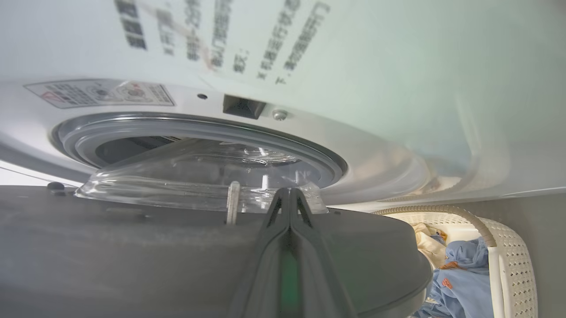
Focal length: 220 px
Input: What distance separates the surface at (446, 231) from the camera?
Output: ~43.2 centimetres
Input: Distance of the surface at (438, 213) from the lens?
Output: ~36.1 centimetres
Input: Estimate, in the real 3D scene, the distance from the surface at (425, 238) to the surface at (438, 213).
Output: ~11.8 centimetres
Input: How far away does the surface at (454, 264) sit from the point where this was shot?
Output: ~38.2 centimetres
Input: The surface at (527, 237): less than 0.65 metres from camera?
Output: yes
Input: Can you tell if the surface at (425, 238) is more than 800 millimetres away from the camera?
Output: no
